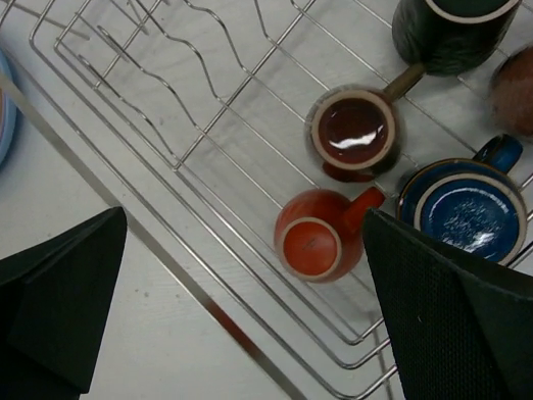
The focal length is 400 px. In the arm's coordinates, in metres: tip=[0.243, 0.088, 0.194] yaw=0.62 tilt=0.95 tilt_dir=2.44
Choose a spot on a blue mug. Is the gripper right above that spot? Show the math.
Blue mug: pixel (465, 201)
Where the gripper would land: (308, 193)
Error right in the picture ≈ 0.087 m
Error up in the picture ≈ 0.000 m
Picture right, in the arm's axes = (cos(yaw), sin(yaw)) = (cos(0.62), sin(0.62)) = (0.814, 0.581)
Picture up, in the arm's axes = (-sin(yaw), cos(yaw)) = (-0.581, 0.814)
Move = error right × picture right + error up × picture up = 0.087 × (0.814, 0.581) + 0.000 × (-0.581, 0.814) = (0.071, 0.051) m
Target = tip + move = (0.243, 0.088) + (0.071, 0.051) = (0.314, 0.139) m
Distance to move = √(0.071² + 0.051²) = 0.087 m
Lined up (within 0.02 m)? 0.087 ≥ 0.02, so no
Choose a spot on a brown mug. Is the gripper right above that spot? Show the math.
Brown mug: pixel (353, 123)
Where the gripper would land: (308, 193)
Error right in the picture ≈ 0.036 m
Error up in the picture ≈ 0.040 m
Picture right, in the arm's axes = (cos(yaw), sin(yaw)) = (cos(0.62), sin(0.62)) = (0.814, 0.581)
Picture up, in the arm's axes = (-sin(yaw), cos(yaw)) = (-0.581, 0.814)
Move = error right × picture right + error up × picture up = 0.036 × (0.814, 0.581) + 0.040 × (-0.581, 0.814) = (0.006, 0.053) m
Target = tip + move = (0.243, 0.088) + (0.006, 0.053) = (0.249, 0.141) m
Distance to move = √(0.006² + 0.053²) = 0.053 m
Lined up (within 0.02 m)? 0.053 ≥ 0.02, so no
